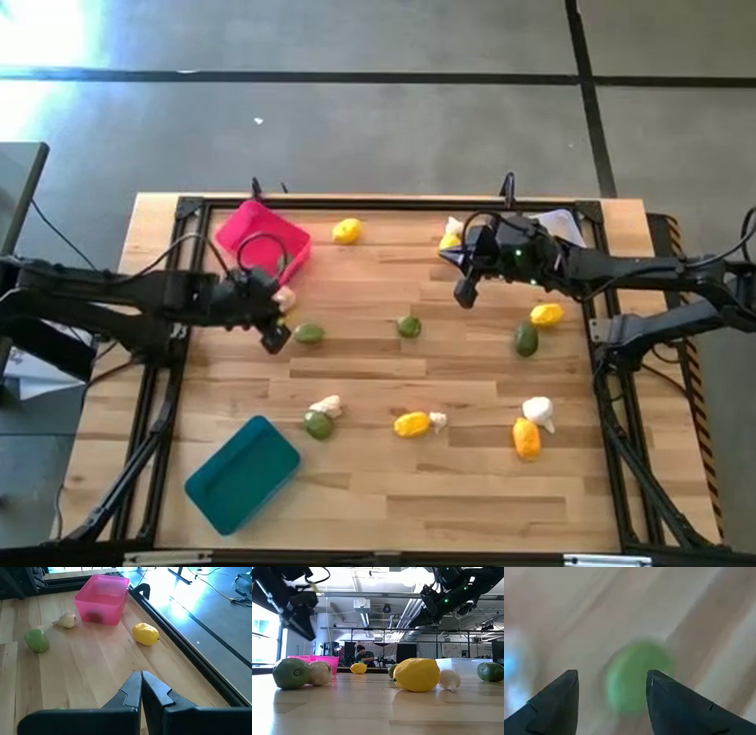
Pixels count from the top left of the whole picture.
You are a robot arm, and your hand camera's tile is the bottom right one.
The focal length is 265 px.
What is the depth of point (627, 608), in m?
0.23
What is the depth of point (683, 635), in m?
0.23
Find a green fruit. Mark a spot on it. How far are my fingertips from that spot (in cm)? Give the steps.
Where the fingertips would meet: at (615, 683), depth: about 11.0 cm
Green fruit: at (635, 677), depth: about 17.8 cm
Ahead = object depth - fingertip depth = 17.8 - 11.0 = 6.8 cm
Right of the fingertips: about 1.9 cm
Down from the fingertips: about 0.8 cm
Total distance = sqrt(ahead^2 + right^2 + down^2) = sqrt(6.8^2 + 1.9^2 + 0.8^2) = 7.1 cm
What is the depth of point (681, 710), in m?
0.07
